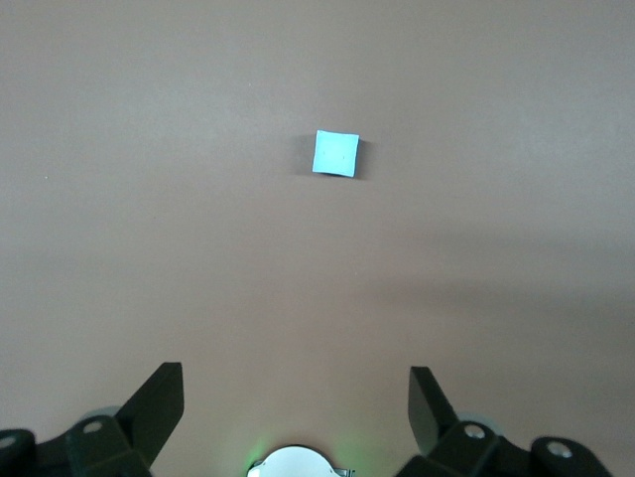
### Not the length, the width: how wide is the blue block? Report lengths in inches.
Roughly 2.3 in.

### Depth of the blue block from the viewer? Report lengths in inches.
Roughly 21.8 in.

